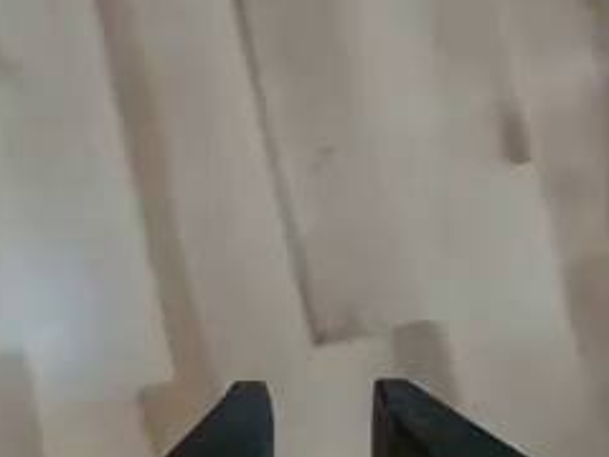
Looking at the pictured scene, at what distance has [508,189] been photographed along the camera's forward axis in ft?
0.924

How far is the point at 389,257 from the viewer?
0.888ft

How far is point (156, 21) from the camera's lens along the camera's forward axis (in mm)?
267

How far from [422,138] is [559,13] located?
0.067 meters

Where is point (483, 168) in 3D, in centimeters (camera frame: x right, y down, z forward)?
(5.9, -1.9, 28.1)

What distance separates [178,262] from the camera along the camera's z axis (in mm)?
257

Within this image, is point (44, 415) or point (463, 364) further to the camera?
point (463, 364)

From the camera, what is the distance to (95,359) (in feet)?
0.815

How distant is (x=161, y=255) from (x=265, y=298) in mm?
35

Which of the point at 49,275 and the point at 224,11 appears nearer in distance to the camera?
the point at 49,275

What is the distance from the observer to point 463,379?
0.270 m

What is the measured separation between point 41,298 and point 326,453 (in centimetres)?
10.0

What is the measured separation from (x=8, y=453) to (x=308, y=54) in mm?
157

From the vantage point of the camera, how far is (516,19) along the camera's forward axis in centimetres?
29.1

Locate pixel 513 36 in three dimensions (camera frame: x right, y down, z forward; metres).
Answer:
(0.071, -0.064, 0.290)

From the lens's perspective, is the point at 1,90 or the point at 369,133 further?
the point at 369,133

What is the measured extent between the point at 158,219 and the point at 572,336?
0.465 ft

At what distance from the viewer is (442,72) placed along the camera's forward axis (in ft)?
0.928

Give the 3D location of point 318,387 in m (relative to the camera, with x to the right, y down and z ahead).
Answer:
(0.004, 0.050, 0.260)

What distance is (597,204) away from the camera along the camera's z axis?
0.287 meters
